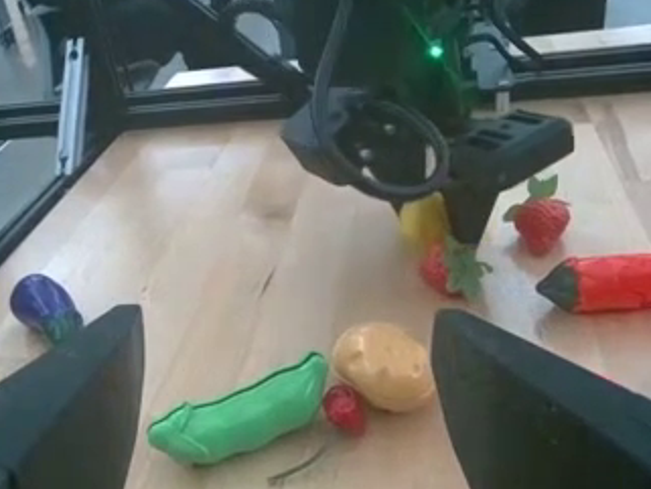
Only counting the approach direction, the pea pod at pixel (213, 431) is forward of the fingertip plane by 164 millimetres.
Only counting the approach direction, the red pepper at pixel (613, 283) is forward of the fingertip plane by 225 millimetres.
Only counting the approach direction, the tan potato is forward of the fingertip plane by 186 millimetres.
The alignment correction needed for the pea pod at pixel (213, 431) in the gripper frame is 19 millimetres to the left and 141 millimetres down.
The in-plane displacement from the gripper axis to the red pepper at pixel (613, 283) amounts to 196 millimetres to the right and 91 millimetres down.
